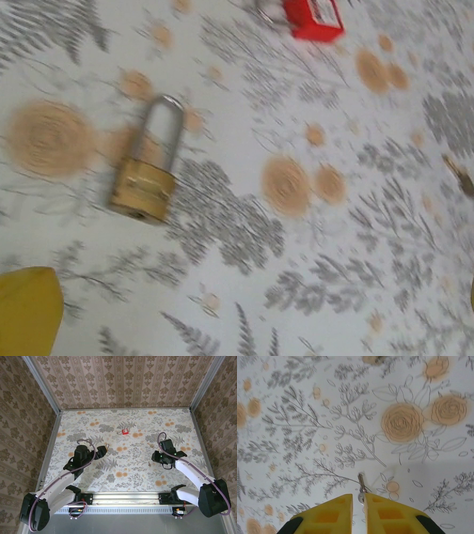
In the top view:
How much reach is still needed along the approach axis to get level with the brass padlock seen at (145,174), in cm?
11.1 centimetres

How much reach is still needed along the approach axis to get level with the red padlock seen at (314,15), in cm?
27.5 centimetres

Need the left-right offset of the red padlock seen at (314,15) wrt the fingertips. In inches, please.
right: 1.8 inches

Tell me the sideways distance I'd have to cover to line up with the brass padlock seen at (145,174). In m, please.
left: 0.058 metres

